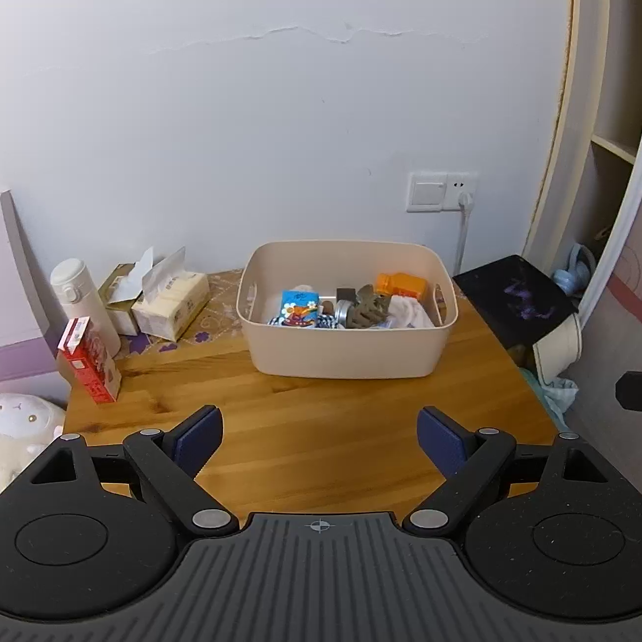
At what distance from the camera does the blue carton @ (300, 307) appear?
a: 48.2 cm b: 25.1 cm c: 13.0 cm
a: 48.2 cm

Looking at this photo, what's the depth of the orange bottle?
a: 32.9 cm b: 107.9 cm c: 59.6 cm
c: 59.6 cm

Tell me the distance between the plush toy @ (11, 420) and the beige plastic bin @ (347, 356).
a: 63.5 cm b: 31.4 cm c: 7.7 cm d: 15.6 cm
a: 63.5 cm

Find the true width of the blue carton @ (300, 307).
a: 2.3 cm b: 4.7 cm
b: 4.7 cm

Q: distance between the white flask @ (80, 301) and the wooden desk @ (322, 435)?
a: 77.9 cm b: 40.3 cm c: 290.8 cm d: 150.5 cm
b: 40.3 cm

